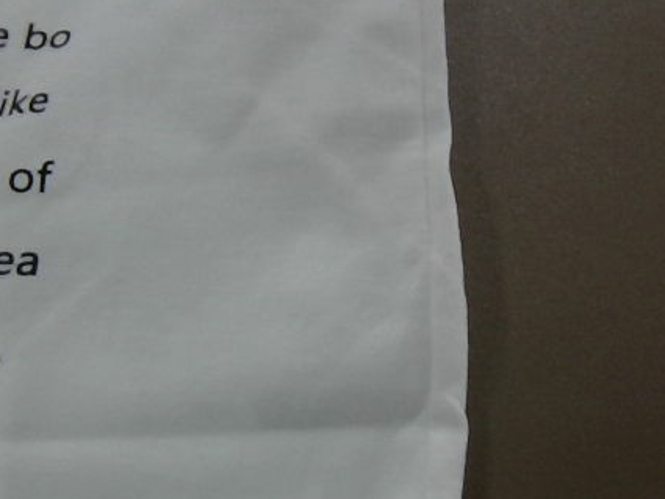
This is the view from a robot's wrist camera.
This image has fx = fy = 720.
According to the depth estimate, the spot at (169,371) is 17.3 cm from the camera.
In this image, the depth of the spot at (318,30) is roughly 20.7 cm.
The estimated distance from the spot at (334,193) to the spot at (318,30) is 5.1 cm.
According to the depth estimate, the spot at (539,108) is 19.6 cm from the camera.
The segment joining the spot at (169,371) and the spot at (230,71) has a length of 8.5 cm.
